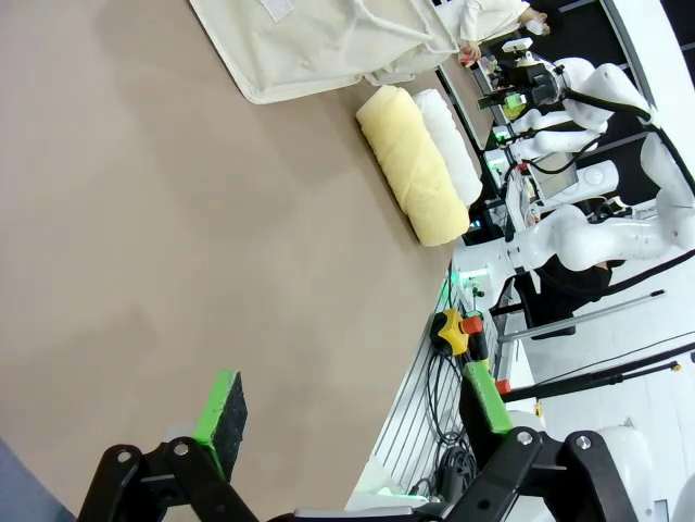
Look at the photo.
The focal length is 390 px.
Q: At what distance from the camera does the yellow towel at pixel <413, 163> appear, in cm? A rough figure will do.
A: 49 cm
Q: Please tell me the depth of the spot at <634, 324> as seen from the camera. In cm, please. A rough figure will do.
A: 239 cm
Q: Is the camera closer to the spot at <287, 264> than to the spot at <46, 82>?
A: No
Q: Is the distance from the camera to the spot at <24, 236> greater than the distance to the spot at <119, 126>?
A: No
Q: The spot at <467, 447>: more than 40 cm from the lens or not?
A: Yes
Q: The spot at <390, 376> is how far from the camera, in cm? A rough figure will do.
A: 40 cm
